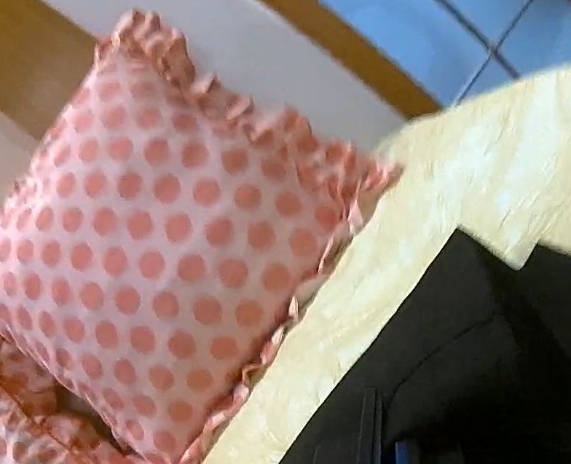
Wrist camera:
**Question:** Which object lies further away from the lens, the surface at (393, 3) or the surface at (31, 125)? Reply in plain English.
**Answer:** When the surface at (393, 3) and the surface at (31, 125) are compared by camera distance, the farther is the surface at (393, 3).

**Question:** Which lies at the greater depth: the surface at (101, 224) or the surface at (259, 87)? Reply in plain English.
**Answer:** For the surface at (101, 224) versus the surface at (259, 87), the deeper object is the surface at (259, 87).

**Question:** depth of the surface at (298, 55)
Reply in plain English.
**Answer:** The range from the camera to the surface at (298, 55) is 637 mm.

